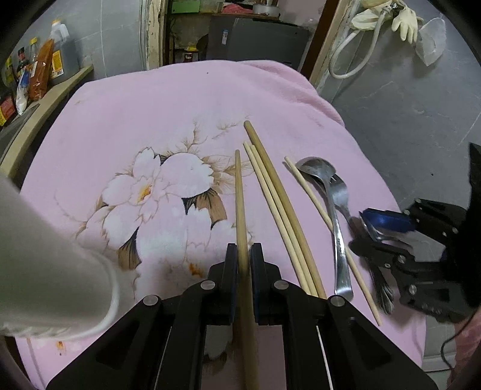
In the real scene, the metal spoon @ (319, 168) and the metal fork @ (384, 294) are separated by 14.0 centimeters, point to point.
